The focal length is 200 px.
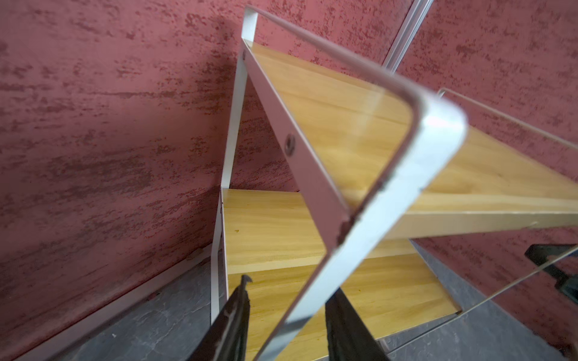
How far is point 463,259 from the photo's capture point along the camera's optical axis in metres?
0.607

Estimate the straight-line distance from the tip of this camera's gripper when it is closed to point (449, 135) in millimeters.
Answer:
87

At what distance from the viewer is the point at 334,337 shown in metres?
0.077

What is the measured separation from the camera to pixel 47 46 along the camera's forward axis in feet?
0.415

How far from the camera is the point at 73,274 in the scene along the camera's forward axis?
232 mm

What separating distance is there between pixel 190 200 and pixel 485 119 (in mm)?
684

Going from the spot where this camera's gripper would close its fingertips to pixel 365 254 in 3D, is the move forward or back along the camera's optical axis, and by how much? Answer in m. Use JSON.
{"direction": "back", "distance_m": 0.042}

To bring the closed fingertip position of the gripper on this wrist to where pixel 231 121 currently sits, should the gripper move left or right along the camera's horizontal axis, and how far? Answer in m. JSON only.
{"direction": "left", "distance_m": 0.064}

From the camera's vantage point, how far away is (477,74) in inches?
19.16

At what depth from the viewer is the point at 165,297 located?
0.308 metres

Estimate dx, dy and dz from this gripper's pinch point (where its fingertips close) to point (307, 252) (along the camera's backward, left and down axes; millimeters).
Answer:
(-155, -25, 34)

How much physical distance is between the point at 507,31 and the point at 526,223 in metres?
0.599

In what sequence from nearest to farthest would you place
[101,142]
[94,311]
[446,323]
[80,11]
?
[80,11] → [101,142] → [94,311] → [446,323]

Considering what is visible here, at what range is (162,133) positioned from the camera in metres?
0.213

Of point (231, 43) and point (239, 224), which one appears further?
point (239, 224)

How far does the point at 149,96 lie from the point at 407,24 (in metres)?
0.630

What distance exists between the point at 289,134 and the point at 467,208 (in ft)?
0.233

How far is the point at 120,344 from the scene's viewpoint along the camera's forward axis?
0.257m

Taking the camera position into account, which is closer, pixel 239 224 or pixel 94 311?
pixel 239 224

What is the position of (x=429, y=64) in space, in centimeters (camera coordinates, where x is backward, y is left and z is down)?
(-53.8, -37.9, -28.6)

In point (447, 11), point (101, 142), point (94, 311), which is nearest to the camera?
point (101, 142)

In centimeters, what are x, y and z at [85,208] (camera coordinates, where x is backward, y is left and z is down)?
(-20.1, 19.9, 2.8)

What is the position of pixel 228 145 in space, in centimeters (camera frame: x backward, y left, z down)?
(-25.3, 7.3, -4.0)

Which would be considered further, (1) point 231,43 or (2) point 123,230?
(2) point 123,230

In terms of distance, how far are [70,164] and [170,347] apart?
24.3 centimetres

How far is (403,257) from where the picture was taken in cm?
29.8

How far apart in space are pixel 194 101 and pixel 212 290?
0.276 meters
